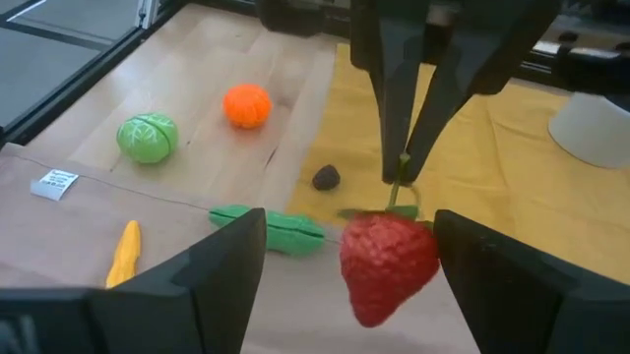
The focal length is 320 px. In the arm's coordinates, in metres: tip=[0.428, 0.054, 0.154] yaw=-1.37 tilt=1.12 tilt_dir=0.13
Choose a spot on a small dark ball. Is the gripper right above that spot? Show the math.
Small dark ball: pixel (327, 178)
Where the gripper would land: (343, 230)
Offset right in the picture ~ 0.024 m, after correcting for the viewing angle (in raw pixels, the point is left of the landing spot)
Offset up in the picture ~ 0.151 m
Picture right, in the arm's axes = (cos(yaw), sin(yaw)) = (cos(-1.37), sin(-1.37)) = (0.199, -0.980)
Picture up, in the arm's axes = (-sin(yaw), cos(yaw)) = (0.980, 0.199)
Move = offset right * picture right + offset up * picture up = 0.024 * (0.199, -0.980) + 0.151 * (0.980, 0.199) = (0.153, 0.007) m
New position = tip + move = (0.428, 0.054) + (0.153, 0.007) = (0.581, 0.061) m
Distance to move = sqrt(0.153**2 + 0.007**2) = 0.153 m
Lined up (within 0.02 m)? 0.153 >= 0.02, so no
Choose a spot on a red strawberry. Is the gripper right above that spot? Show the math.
Red strawberry: pixel (390, 261)
Where the gripper would land: (343, 230)
Offset right in the picture ~ 0.010 m
Offset up in the picture ~ -0.017 m
Picture right, in the arm's axes = (cos(yaw), sin(yaw)) = (cos(-1.37), sin(-1.37)) = (0.199, -0.980)
Picture up, in the arm's axes = (-sin(yaw), cos(yaw)) = (0.980, 0.199)
Move = offset right * picture right + offset up * picture up = 0.010 * (0.199, -0.980) + (-0.017) * (0.980, 0.199) = (-0.015, -0.013) m
New position = tip + move = (0.428, 0.054) + (-0.015, -0.013) = (0.413, 0.041) m
Distance to move = sqrt((-0.015)**2 + (-0.013)**2) = 0.01985 m
Lined up (within 0.02 m)? 0.01985 < 0.02, so yes
